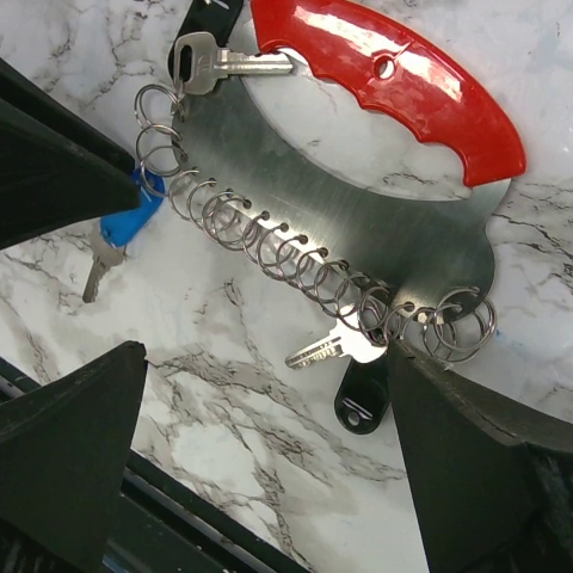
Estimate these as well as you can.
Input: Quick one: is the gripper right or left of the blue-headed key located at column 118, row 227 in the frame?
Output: right
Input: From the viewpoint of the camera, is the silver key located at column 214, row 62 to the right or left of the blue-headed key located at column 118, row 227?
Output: right
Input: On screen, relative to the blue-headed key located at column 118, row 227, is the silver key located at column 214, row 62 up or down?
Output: up
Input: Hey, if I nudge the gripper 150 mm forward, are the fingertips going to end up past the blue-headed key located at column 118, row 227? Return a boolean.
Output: True
